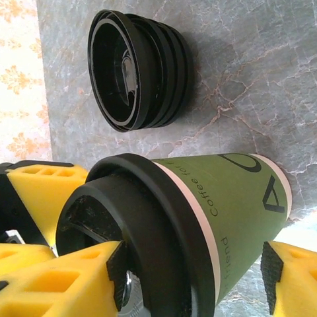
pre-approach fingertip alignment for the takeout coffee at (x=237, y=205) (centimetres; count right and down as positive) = +2, +0
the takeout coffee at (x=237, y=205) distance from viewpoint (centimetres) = 12
